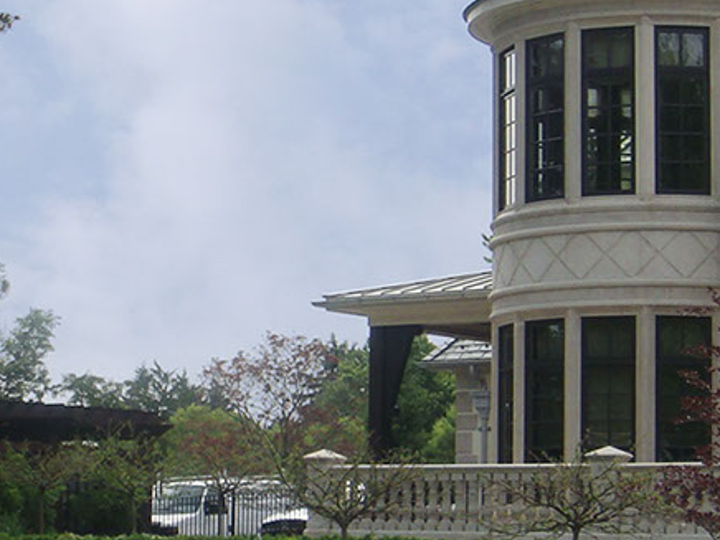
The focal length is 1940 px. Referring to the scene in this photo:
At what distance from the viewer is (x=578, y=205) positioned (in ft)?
79.6

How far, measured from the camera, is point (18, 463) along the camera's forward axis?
2943 cm

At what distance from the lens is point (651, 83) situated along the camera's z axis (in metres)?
24.2

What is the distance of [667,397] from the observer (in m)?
23.6

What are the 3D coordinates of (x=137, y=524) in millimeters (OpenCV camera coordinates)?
(-3427, 3939, 29850)

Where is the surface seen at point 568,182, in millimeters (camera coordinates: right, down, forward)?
(2554, -1071, 24436)

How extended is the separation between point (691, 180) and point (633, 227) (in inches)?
39.4

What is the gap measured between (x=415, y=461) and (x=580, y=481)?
647 centimetres

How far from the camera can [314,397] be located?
4311cm

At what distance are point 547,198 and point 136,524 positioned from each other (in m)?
8.80

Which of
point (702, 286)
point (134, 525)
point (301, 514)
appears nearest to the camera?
point (702, 286)

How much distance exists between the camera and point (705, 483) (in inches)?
692

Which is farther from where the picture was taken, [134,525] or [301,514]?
[301,514]

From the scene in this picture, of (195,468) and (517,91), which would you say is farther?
(195,468)

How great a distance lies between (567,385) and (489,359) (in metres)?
9.75

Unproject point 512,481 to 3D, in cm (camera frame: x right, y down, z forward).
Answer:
(177, 246, 2284)

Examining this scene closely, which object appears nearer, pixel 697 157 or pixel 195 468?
pixel 697 157

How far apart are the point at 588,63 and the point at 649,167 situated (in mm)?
1512

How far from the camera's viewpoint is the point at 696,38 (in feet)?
80.4

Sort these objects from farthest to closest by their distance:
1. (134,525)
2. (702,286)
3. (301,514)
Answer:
(301,514) > (134,525) > (702,286)

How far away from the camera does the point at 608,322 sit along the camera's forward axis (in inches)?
948

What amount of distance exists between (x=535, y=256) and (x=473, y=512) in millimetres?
3443

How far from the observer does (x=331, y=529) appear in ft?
79.1
